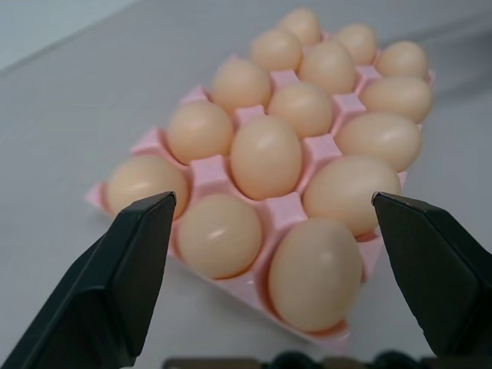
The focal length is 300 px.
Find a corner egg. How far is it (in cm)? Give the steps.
Pixel: (316, 271)
Edges: (294, 328), (336, 220)
Span in the image = sqrt((336 - 294)^2 + (328 - 220)^2) = 116 px
Physical span: about 4.7 cm
Depth = focal length * physical span / span in the image = 300 * 4.7 / 116 = 12.2 cm
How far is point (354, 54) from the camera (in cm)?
22.1
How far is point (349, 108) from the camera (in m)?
0.18
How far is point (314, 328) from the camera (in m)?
0.12
